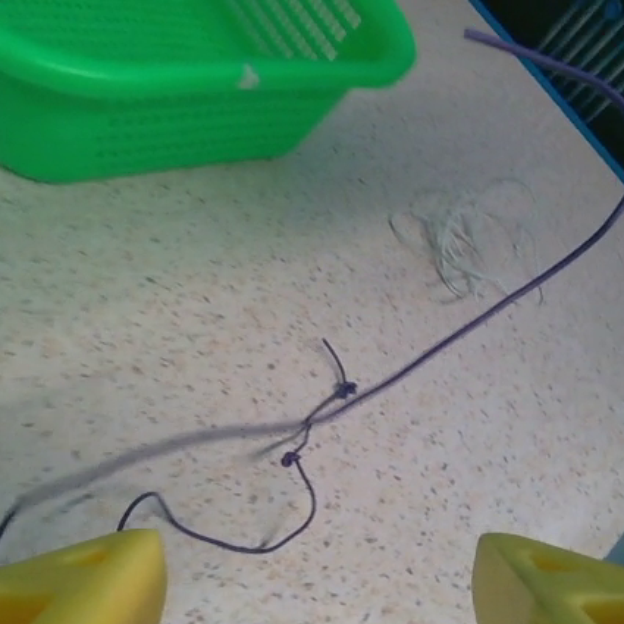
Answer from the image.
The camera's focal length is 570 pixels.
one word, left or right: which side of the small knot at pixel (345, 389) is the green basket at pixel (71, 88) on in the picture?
left
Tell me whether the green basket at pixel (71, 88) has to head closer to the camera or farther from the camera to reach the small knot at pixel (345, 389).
farther
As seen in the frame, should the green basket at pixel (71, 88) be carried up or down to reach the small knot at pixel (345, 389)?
down
